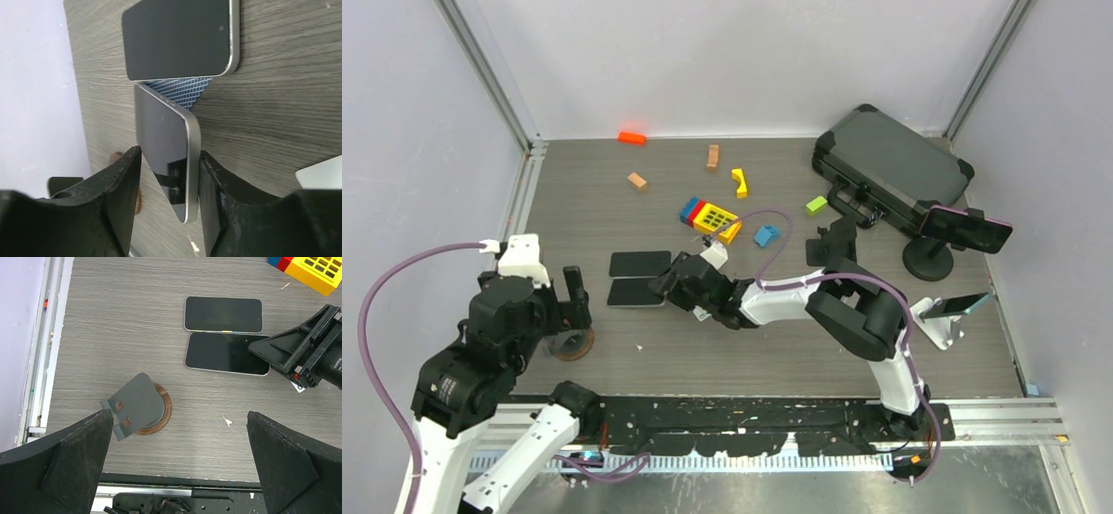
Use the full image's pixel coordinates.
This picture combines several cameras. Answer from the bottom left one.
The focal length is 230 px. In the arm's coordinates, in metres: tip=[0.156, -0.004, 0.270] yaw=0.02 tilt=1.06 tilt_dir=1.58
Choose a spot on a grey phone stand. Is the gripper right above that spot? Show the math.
Grey phone stand: at (138, 403)
Spot straight below the gripper: (179, 424)
Offset right in the image ~ -0.058 m
Offset up in the image ~ 0.027 m
Image right, in the arm's axes = (cos(yaw), sin(yaw)) = (cos(0.02), sin(0.02)) = (1.000, 0.020)
Image up, in the arm's axes = (-sin(yaw), cos(yaw)) = (-0.020, 1.000)
Move = offset right * image right + offset up * image up = -0.058 * (1.000, 0.020) + 0.027 * (-0.020, 1.000) = (-0.059, 0.026) m
New position = tip + move = (0.156, -0.004) + (-0.059, 0.026) = (0.097, 0.022) m
Distance to move = sqrt((-0.059)**2 + 0.026**2) = 0.064 m
Lined up (within 0.02 m)? 0.064 >= 0.02, so no
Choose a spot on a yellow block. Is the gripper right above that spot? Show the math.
Yellow block: at (325, 270)
Spot straight below the gripper: (179, 424)
Offset right in the image ~ 0.272 m
Offset up in the image ~ 0.278 m
Image right, in the arm's axes = (cos(yaw), sin(yaw)) = (cos(0.02), sin(0.02)) = (1.000, 0.020)
Image up, in the arm's axes = (-sin(yaw), cos(yaw)) = (-0.020, 1.000)
Move = offset right * image right + offset up * image up = 0.272 * (1.000, 0.020) + 0.278 * (-0.020, 1.000) = (0.266, 0.283) m
New position = tip + move = (0.156, -0.004) + (0.266, 0.283) = (0.422, 0.279) m
Distance to move = sqrt(0.266**2 + 0.283**2) = 0.388 m
Lined up (within 0.02 m)? 0.388 >= 0.02, so no
